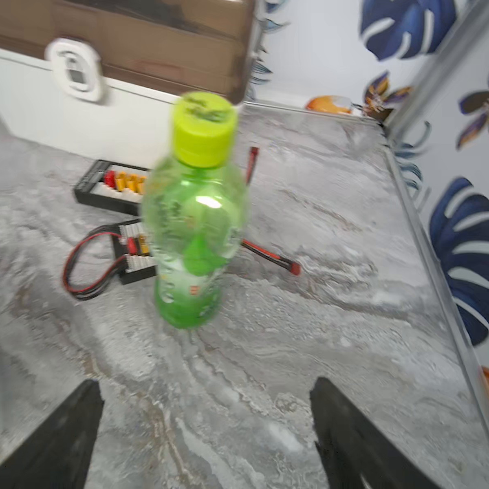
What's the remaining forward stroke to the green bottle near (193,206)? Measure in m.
0.067m
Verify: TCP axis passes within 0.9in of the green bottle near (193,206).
no
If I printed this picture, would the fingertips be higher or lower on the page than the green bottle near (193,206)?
lower
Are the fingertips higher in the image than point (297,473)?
yes
